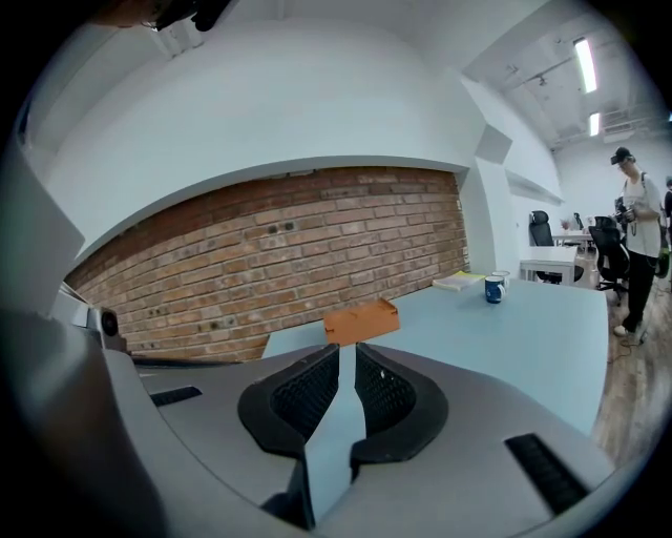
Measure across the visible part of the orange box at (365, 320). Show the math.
Actual size ≈ 23.5 cm
Edges: (326, 332), (397, 312)
Size in the image = sqrt((397 - 326)^2 + (332 - 312)^2) = 74 px
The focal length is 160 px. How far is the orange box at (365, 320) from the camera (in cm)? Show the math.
Distance from the camera = focal length * actual size / size in the image = 160 * 23.5 / 74 = 50.8 cm
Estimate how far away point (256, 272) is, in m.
0.634
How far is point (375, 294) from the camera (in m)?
0.759
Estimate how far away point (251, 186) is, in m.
0.604
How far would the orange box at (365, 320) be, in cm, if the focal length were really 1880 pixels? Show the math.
Distance from the camera = focal length * actual size / size in the image = 1880 * 23.5 / 74 = 597.0 cm
